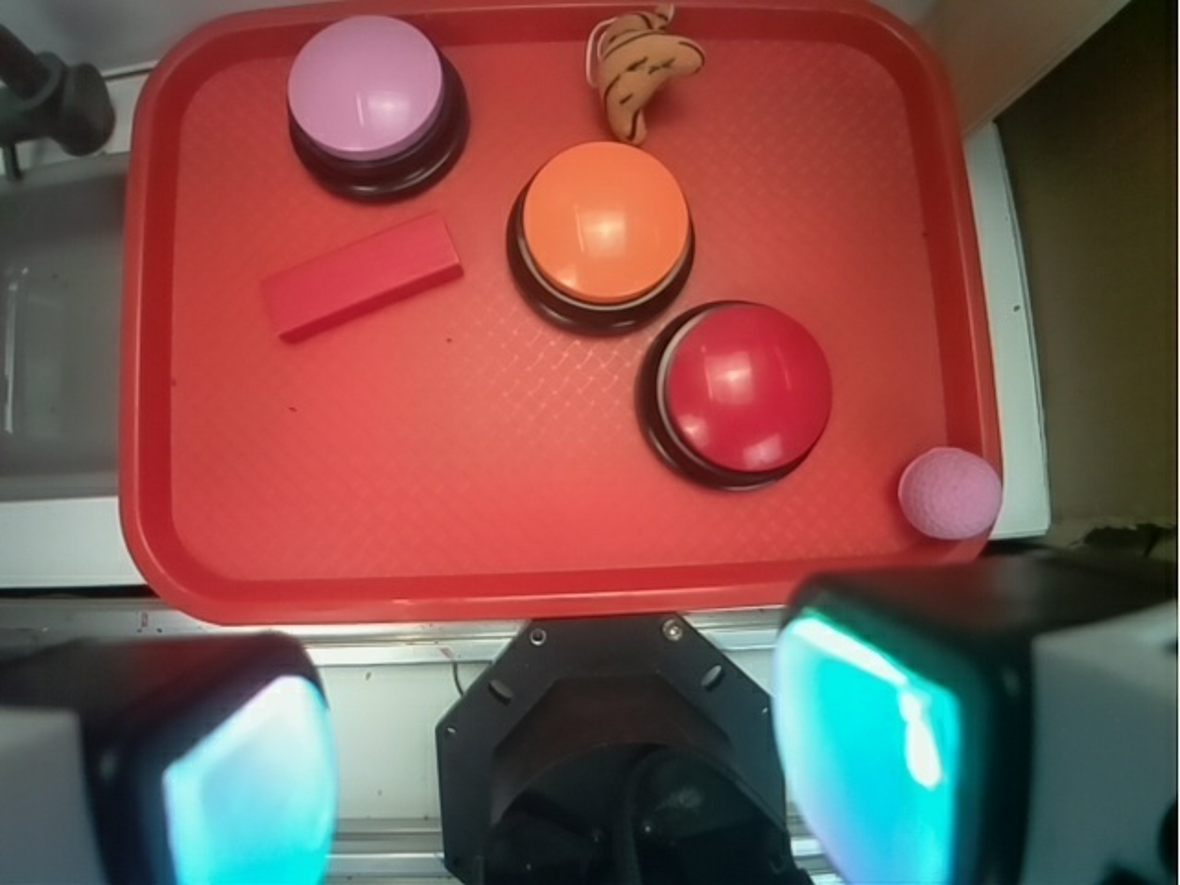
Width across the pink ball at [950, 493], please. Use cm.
Roughly 4.3 cm
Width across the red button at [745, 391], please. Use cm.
Roughly 7.8 cm
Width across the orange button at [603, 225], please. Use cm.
Roughly 7.8 cm
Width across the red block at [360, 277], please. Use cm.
Roughly 3.3 cm
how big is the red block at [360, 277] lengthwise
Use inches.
Roughly 3.7 in
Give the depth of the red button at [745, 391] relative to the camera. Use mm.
Roughly 261 mm
